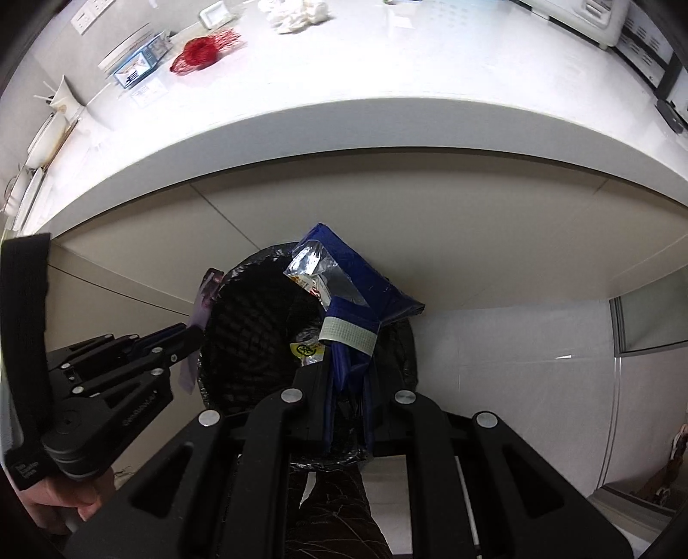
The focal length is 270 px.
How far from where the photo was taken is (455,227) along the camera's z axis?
270 mm

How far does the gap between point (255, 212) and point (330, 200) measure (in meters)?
0.081

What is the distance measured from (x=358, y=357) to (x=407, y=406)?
1.20 inches

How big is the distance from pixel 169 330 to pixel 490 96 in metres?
0.258

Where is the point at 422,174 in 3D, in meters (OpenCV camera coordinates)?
(0.057, -0.084, 0.192)

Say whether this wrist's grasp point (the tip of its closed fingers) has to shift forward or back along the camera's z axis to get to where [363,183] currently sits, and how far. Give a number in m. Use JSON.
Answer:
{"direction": "forward", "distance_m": 0.078}

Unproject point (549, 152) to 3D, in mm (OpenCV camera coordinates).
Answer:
(130, -83, 122)

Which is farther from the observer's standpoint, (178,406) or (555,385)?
(555,385)

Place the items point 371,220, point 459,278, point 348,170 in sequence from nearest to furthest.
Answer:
point 348,170 < point 371,220 < point 459,278

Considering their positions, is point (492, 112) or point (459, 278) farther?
point (459, 278)

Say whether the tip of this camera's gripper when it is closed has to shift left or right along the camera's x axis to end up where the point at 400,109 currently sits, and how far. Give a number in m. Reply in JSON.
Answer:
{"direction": "right", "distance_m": 0.025}

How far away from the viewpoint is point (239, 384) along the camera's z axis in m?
0.350

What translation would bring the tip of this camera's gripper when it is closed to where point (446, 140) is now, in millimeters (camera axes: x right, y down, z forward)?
(55, -118, 3)

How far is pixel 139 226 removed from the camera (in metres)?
0.257

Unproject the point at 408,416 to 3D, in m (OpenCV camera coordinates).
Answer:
(0.017, 0.040, 0.069)

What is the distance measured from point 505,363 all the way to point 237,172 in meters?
0.997

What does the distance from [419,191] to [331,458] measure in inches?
11.71

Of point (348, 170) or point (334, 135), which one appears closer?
point (334, 135)

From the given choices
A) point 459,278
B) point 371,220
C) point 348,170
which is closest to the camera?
point 348,170

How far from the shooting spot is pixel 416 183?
0.205 m

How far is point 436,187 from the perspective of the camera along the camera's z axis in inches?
8.13

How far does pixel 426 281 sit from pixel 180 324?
1.279ft

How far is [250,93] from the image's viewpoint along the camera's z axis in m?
0.125

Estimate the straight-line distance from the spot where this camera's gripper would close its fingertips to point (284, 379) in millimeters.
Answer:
395

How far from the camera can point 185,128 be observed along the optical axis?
0.127m

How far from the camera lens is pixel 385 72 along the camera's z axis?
115 mm

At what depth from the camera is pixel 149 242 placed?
30.7 cm
